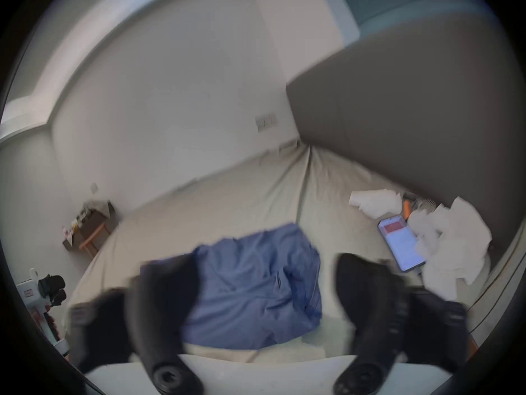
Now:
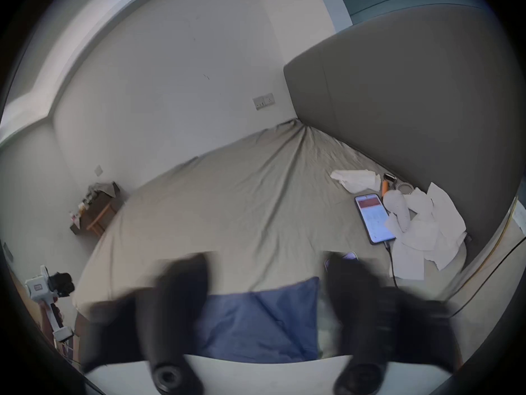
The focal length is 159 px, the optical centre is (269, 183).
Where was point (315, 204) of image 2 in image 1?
[335, 232]
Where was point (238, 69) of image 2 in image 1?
[240, 88]
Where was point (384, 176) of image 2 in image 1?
[404, 195]
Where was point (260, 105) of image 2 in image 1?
[261, 126]
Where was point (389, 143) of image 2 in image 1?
[408, 160]
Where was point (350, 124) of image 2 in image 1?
[362, 143]
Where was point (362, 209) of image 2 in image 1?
[388, 234]
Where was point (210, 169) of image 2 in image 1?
[210, 193]
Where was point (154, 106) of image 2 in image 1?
[152, 124]
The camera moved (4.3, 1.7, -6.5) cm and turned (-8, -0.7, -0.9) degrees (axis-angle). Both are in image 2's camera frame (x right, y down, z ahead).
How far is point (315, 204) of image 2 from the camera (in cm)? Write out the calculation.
In image 1: (335, 232)
Lens distortion: too large to triangulate
Estimated depth ≈ 47.9 cm
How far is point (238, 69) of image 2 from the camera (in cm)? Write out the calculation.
In image 1: (240, 88)
Lens distortion: too large to triangulate
Estimated depth ≈ 111.3 cm
